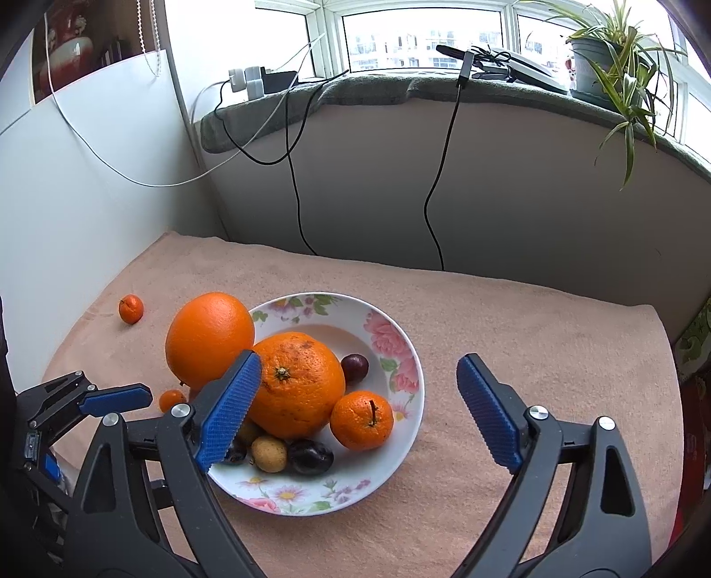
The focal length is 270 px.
Question: Taking the big orange at (210, 340) as the closer one, how much farther is the pink cloth at (511, 329)? Round it.
Answer: 0.06 m.

Question: Give me the range from the camera to the reddish plum at (354, 367). Round it.
Answer: 0.19 m.

Question: Estimate the distance that separates the reddish plum at (354, 367) and the tiny orange fruit at (131, 308). Round it.
Answer: 0.32 m.

